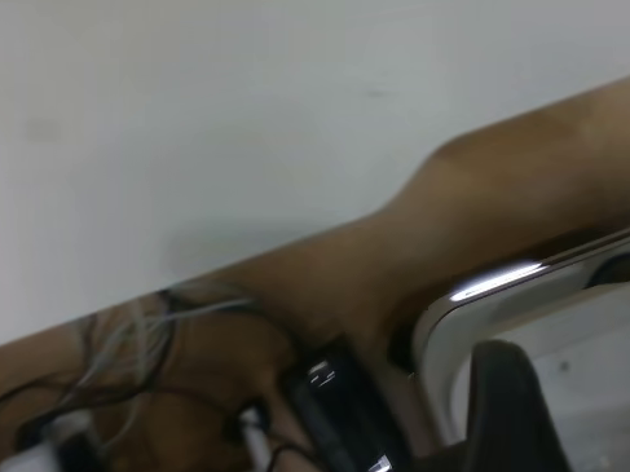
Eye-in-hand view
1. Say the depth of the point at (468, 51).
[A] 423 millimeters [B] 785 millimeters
[A]
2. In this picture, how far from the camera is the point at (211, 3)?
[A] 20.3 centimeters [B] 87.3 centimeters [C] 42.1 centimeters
[C]
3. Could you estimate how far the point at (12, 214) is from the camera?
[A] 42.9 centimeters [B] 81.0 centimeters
[A]
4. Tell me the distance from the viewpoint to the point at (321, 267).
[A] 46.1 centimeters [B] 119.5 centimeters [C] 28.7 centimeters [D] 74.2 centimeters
[B]
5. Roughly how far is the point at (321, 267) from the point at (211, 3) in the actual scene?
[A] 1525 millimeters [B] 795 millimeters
[B]
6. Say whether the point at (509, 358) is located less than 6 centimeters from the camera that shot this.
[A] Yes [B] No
[B]
